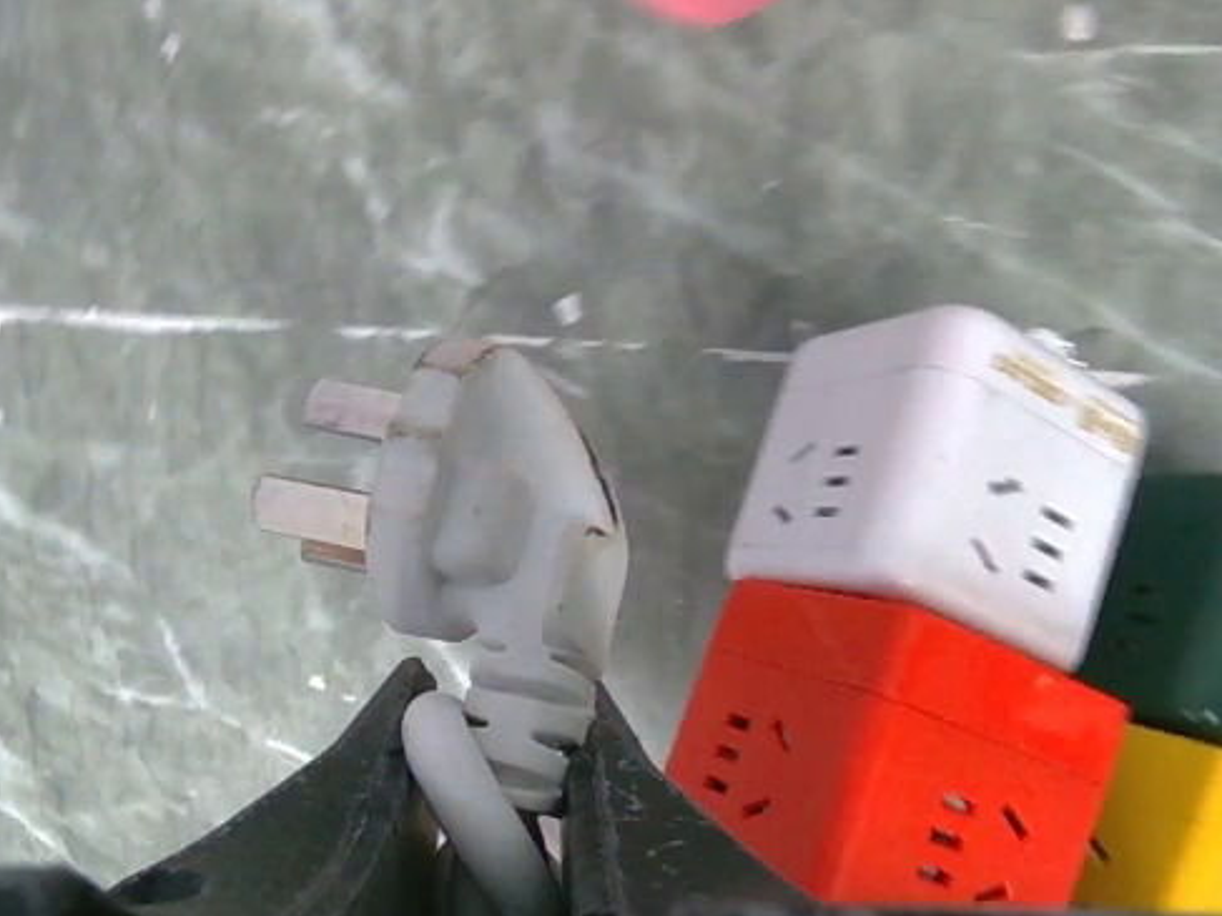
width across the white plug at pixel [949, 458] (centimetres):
7.1
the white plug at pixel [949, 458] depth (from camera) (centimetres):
19.6
